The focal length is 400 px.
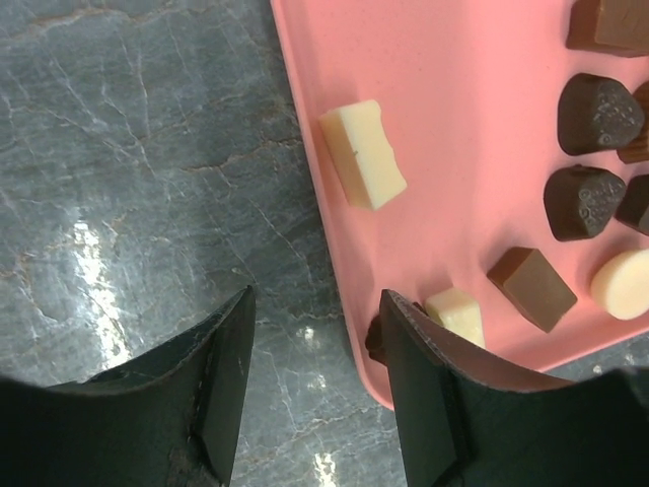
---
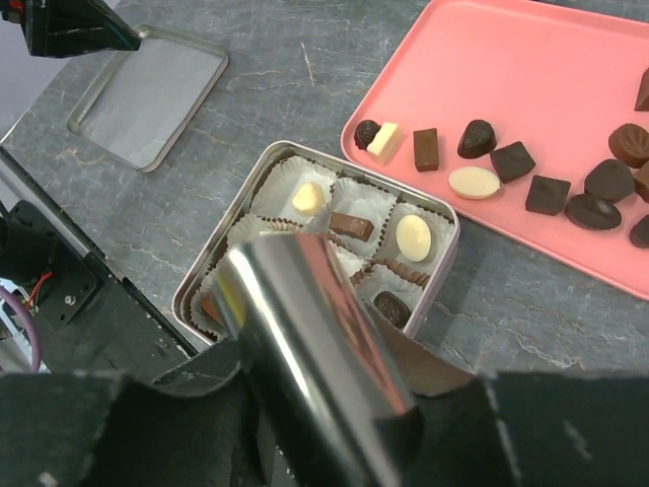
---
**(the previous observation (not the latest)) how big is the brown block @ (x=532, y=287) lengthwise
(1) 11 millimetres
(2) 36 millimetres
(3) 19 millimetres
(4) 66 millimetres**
(2) 36 millimetres

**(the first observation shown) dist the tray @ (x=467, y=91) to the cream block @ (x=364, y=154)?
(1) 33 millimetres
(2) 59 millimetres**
(2) 59 millimetres

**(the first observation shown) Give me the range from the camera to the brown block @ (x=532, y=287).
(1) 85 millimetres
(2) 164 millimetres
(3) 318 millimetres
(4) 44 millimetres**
(2) 164 millimetres

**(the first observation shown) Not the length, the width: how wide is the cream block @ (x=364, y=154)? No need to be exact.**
21 millimetres

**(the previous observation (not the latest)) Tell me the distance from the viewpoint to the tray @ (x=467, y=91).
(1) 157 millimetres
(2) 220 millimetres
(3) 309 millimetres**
(1) 157 millimetres

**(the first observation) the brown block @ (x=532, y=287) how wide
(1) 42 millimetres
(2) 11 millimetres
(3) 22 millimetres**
(3) 22 millimetres

